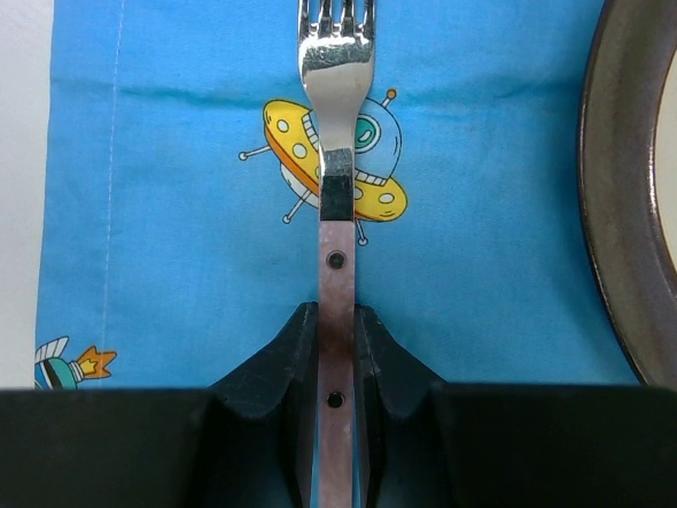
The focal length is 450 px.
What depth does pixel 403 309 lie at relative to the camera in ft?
0.494

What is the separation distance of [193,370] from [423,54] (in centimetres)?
13.3

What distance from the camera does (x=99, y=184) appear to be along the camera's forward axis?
15.8cm

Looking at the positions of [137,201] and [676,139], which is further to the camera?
[137,201]

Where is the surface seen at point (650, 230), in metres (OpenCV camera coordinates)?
(0.088, -0.007, 0.126)

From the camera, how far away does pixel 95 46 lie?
0.507ft

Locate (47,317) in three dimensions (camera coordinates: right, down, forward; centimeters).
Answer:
(-10.7, 2.3, 16.5)

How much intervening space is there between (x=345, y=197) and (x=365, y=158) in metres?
0.016

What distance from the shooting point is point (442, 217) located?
148 millimetres

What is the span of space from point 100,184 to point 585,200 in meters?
0.156

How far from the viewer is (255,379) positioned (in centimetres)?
8.4

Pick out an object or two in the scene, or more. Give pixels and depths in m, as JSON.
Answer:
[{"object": "mat", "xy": [179, 149], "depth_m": 0.154}, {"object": "fork", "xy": [337, 127], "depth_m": 0.142}]

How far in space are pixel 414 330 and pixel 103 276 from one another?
0.111 m

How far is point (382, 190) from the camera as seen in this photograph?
0.148 meters

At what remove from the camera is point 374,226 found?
15.0 centimetres

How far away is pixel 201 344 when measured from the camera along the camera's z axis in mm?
159
